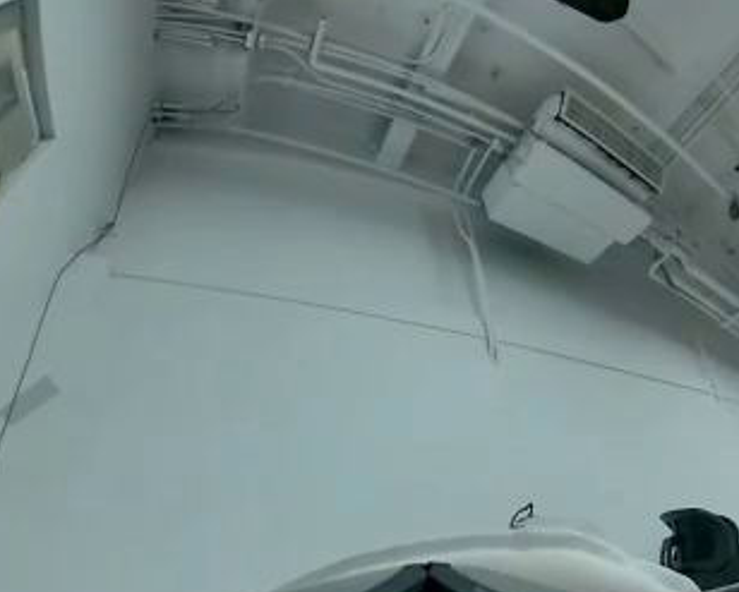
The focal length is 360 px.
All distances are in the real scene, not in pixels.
[INFO] the spot at pixel (303,367) to the spot at pixel (629,257) dist: 2.84 metres
[INFO] the spot at pixel (111,458) to the spot at pixel (329,178) dist: 1.55 metres
[INFO] the spot at pixel (689,502) to the spot at pixel (625,514) dist: 0.68 metres
